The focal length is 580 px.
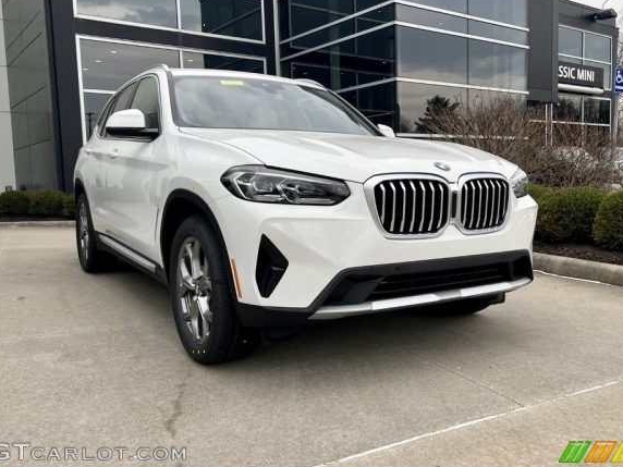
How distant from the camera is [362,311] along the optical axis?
111 inches

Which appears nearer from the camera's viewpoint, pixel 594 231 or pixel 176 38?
pixel 594 231

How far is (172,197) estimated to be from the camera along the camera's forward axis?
3.45m

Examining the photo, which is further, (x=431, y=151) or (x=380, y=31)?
(x=380, y=31)

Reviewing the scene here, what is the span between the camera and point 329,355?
11.5ft

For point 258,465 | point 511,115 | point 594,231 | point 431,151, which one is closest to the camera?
point 258,465

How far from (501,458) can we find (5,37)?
63.3ft

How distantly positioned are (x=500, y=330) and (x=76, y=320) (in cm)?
309

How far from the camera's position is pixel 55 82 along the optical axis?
13258mm

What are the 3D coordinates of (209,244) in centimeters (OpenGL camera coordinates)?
(-54, -6, -309)

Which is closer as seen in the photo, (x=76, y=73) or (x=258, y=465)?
(x=258, y=465)

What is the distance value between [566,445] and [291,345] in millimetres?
1752

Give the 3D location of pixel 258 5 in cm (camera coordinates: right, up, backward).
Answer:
(-150, 647, -1636)

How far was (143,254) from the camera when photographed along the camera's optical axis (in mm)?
4215

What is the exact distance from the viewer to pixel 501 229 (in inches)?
130

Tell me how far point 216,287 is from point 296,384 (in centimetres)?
67

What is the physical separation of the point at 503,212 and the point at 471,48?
1404 cm

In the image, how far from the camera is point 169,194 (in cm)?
350

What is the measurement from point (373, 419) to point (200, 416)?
808mm

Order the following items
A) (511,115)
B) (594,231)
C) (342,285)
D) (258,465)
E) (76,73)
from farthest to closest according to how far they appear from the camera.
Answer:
(76,73) > (511,115) > (594,231) > (342,285) > (258,465)

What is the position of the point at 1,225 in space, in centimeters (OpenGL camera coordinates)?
(-641, 16, -1205)

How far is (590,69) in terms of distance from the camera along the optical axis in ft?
77.5

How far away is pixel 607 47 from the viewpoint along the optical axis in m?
26.8
